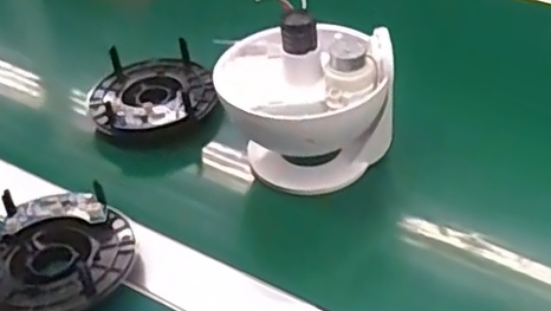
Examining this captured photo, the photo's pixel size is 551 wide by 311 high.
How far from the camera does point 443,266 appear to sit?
0.455 metres

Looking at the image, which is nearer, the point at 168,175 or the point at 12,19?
the point at 168,175

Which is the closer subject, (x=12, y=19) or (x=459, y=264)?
(x=459, y=264)

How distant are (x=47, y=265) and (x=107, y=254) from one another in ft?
0.133

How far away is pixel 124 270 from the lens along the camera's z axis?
0.431 metres

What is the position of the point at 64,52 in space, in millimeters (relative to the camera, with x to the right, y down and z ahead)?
(-381, -187, 1294)

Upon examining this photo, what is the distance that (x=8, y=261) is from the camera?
17.44 inches

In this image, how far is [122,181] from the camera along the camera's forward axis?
1.901 feet

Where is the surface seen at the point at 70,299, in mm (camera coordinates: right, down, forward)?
(-118, 83, 416)

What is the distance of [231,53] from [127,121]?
3.82 inches

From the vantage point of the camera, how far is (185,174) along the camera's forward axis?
1.890ft

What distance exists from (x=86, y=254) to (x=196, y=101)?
6.16 inches

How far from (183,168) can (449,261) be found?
0.232m

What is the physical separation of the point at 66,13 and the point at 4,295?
0.914 meters

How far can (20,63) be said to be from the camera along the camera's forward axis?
1346mm

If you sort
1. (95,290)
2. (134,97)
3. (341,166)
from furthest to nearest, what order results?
1. (134,97)
2. (341,166)
3. (95,290)

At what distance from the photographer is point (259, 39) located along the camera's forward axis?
1.687 feet

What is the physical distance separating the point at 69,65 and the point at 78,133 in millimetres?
754

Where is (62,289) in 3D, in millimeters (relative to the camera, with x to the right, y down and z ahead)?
(-124, 78, 420)

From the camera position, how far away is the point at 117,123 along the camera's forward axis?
531 mm

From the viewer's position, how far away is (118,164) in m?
0.570

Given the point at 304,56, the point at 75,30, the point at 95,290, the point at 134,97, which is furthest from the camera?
the point at 75,30

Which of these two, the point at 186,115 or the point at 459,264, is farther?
the point at 186,115
